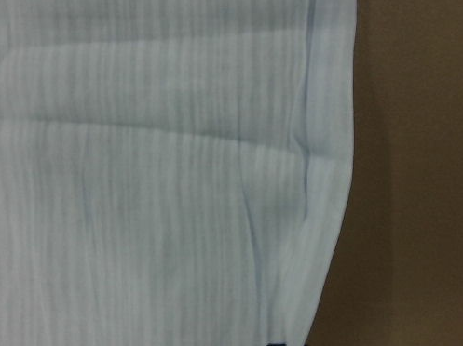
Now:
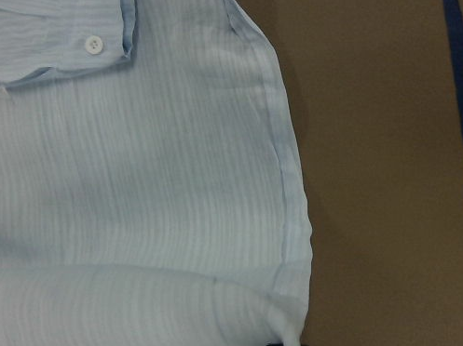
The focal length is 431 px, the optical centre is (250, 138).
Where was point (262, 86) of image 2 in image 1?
out of view
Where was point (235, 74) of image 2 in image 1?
out of view
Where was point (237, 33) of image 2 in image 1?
out of view
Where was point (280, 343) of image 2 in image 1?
moved
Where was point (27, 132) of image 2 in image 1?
out of view
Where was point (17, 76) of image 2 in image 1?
out of view
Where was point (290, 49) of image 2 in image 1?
out of view
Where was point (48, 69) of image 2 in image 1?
out of view
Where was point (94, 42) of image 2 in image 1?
out of view
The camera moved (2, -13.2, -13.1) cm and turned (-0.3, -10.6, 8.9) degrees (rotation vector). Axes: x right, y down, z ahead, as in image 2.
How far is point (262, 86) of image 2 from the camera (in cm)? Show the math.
Match in image 1: out of view, so can't triangulate
Estimated depth ≈ 27.3 cm
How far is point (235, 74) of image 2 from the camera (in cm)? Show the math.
Match in image 1: out of view, so can't triangulate
Estimated depth ≈ 27.6 cm
